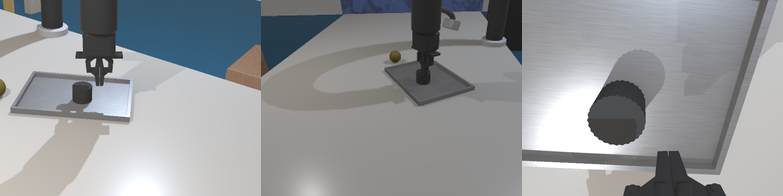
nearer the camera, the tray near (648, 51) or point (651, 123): The tray near (648, 51)
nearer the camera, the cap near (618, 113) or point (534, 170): The cap near (618, 113)
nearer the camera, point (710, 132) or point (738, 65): Point (738, 65)
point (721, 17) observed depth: 130 millimetres
